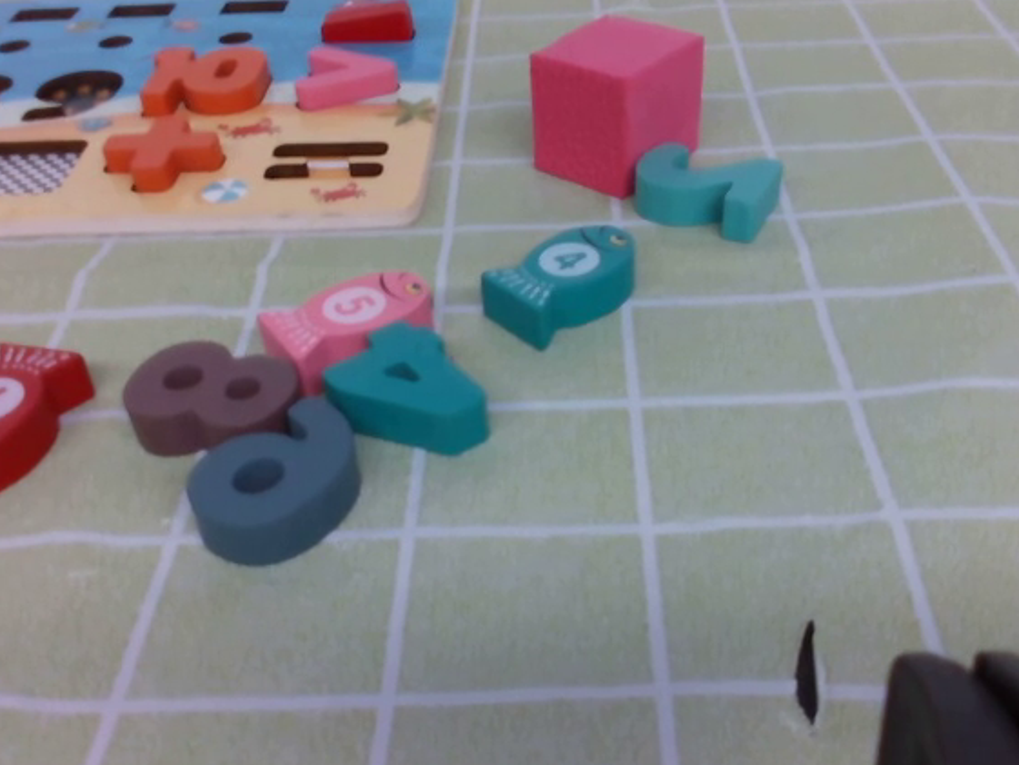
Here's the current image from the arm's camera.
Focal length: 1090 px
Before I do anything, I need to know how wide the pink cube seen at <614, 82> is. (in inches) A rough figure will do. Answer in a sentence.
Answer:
Width-wise, the pink cube seen at <614, 82> comes in at 2 inches.
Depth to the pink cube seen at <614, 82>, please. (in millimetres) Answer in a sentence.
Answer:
The estimated depth of the pink cube seen at <614, 82> from the camera is 356 millimetres.
